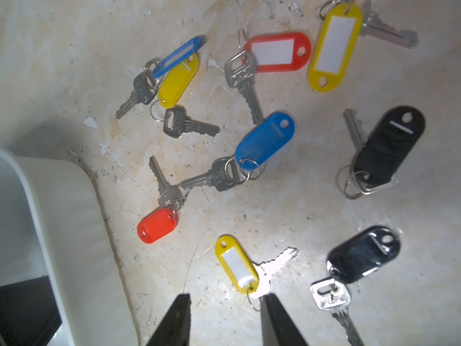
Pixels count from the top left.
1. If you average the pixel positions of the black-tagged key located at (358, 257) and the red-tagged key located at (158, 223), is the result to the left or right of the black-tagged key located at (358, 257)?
left
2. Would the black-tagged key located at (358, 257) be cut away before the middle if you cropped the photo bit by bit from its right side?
yes
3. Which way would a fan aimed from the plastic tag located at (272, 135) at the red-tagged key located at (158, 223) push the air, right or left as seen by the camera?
left
